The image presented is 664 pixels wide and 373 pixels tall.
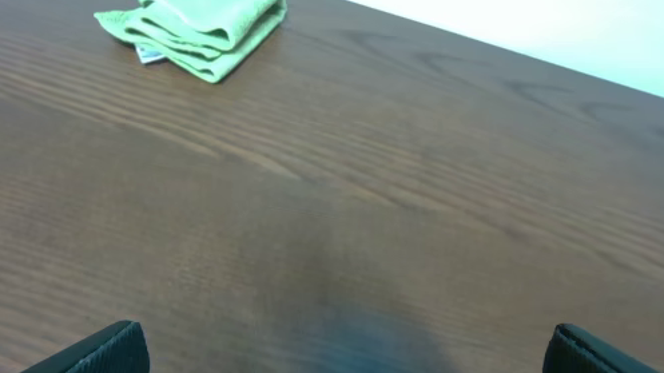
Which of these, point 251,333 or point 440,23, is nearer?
point 251,333

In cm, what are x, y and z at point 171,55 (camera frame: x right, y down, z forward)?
(-13.7, -11.2, 37.4)

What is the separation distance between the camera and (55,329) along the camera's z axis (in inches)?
8.38

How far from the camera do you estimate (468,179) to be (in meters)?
0.364

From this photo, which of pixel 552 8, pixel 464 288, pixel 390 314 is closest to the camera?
pixel 390 314

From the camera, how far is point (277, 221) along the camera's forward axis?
28.9 cm

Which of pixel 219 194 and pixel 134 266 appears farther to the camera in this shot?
pixel 219 194

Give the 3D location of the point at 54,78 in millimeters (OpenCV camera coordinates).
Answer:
(-216, -84, 341)

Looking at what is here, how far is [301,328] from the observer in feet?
0.788

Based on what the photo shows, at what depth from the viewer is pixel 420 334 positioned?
0.827ft

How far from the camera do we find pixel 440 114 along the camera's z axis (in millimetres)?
426

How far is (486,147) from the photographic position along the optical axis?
402mm

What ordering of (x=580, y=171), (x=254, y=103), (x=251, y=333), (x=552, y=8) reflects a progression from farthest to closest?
(x=552, y=8), (x=580, y=171), (x=254, y=103), (x=251, y=333)

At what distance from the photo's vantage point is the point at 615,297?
0.305 meters

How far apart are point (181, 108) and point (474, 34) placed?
16.89 inches

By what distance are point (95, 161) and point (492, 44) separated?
0.498m

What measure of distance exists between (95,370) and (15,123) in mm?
293

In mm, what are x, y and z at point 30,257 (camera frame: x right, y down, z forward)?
(-163, 38, 236)

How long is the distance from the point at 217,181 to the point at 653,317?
12.78 inches

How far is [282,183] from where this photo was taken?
0.314m

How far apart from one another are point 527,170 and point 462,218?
108 millimetres

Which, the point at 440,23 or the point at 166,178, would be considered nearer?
the point at 166,178

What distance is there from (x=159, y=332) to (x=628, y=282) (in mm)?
327
